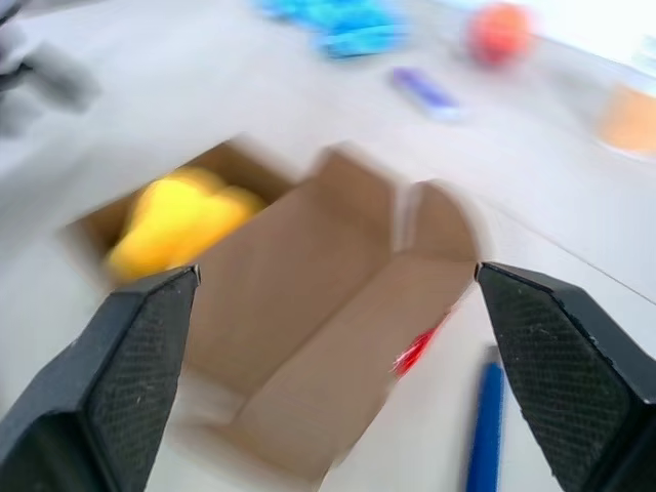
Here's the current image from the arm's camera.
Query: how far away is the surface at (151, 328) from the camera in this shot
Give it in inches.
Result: 2.9 in.
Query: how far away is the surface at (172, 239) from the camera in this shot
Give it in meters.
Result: 0.266 m.
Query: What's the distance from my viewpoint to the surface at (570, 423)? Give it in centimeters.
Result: 6.8 cm.
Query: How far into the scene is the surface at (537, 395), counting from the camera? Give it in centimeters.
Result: 7.8 cm.
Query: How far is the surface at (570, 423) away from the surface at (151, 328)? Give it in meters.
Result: 0.075 m.
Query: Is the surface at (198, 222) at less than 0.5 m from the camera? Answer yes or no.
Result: Yes.
